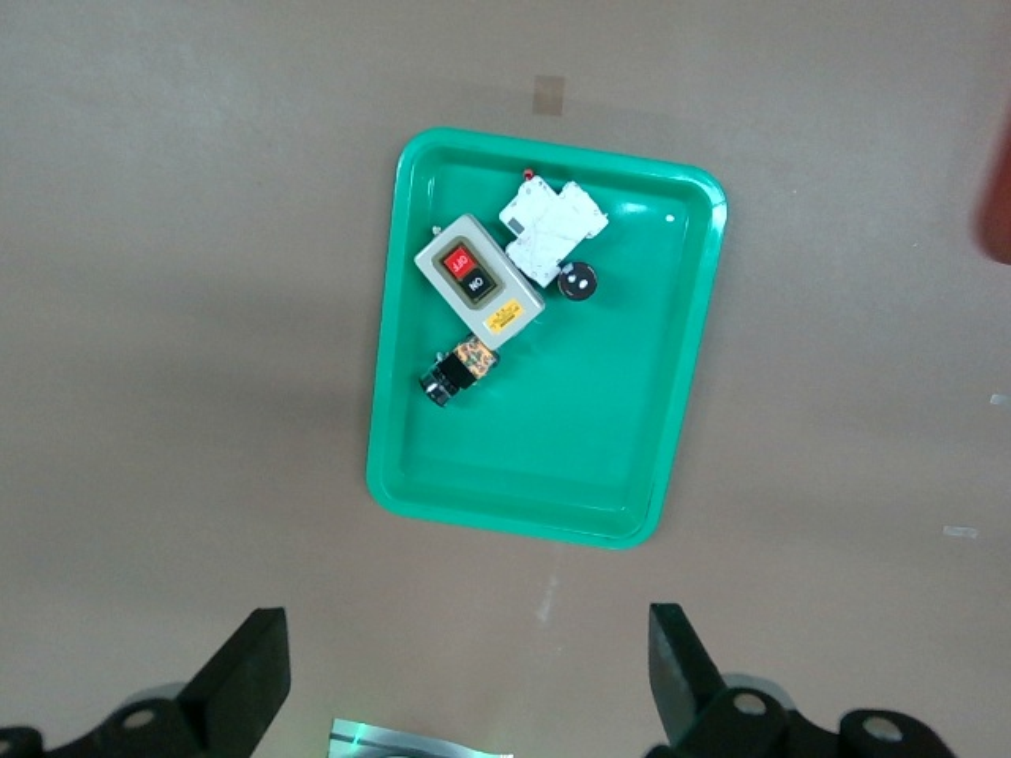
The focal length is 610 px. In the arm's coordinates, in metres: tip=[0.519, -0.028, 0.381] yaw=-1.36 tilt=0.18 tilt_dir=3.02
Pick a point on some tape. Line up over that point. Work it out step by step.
Tape: at (548, 87)
Going straight down, the gripper lands at: (523, 345)
Error right in the picture ≈ 0.024 m
Error up in the picture ≈ 0.208 m
Picture right, in the arm's axes = (cos(yaw), sin(yaw)) = (cos(-1.36), sin(-1.36)) = (0.209, -0.978)
Picture up, in the arm's axes = (-sin(yaw), cos(yaw)) = (0.978, 0.209)
Move = error right × picture right + error up × picture up = 0.024 × (0.209, -0.978) + 0.208 × (0.978, 0.209) = (0.208, 0.020) m
Goal = tip + move = (0.519, -0.028) + (0.208, 0.020) = (0.727, -0.008) m
Length of the move = √(0.208² + 0.020²) = 0.209 m
Lined up already (within 0.02 m)? 0.209 ≥ 0.02, so no
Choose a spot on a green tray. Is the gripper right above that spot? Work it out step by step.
Green tray: at (556, 449)
Going straight down, the gripper lands at: (523, 345)
Error right in the picture ≈ 0.030 m
Error up in the picture ≈ -0.096 m
Picture right, in the arm's axes = (cos(yaw), sin(yaw)) = (cos(-1.36), sin(-1.36)) = (0.209, -0.978)
Picture up, in the arm's axes = (-sin(yaw), cos(yaw)) = (0.978, 0.209)
Move = error right × picture right + error up × picture up = 0.030 × (0.209, -0.978) + (-0.096) × (0.978, 0.209) = (-0.088, -0.049) m
Goal = tip + move = (0.519, -0.028) + (-0.088, -0.049) = (0.431, -0.077) m
Length of the move = √((-0.088)² + (-0.049)²) = 0.101 m
Lined up (within 0.02 m)? 0.101 ≥ 0.02, so no
